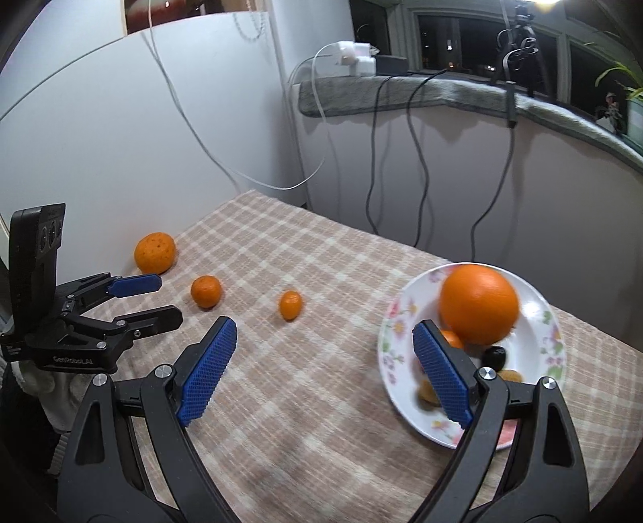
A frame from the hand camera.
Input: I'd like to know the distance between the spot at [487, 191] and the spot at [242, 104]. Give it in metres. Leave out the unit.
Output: 0.483
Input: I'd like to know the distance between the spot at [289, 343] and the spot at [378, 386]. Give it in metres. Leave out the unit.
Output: 0.093
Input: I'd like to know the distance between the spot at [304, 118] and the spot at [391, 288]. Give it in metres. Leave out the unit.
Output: 0.428
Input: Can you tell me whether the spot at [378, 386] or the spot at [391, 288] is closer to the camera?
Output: spot at [378, 386]
